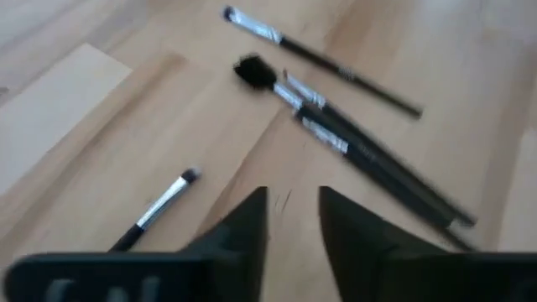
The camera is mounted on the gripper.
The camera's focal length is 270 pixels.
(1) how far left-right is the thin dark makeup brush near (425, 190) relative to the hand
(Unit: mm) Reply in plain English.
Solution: Centering the tool tip on the thin dark makeup brush near (425, 190) calls for a sideways translation of 82 millimetres right.
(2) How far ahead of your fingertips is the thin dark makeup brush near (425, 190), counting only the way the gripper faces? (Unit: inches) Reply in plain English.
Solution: Measured along the approach axis, the fingertips are short of the thin dark makeup brush near (425, 190) by 1.8 inches.
